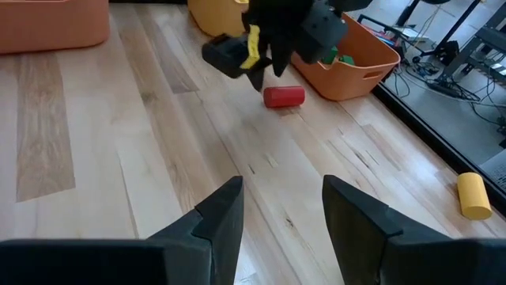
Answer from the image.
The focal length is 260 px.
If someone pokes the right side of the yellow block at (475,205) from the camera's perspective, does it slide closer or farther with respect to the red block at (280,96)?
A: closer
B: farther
A: closer
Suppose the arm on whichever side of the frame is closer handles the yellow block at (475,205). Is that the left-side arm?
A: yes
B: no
B: no
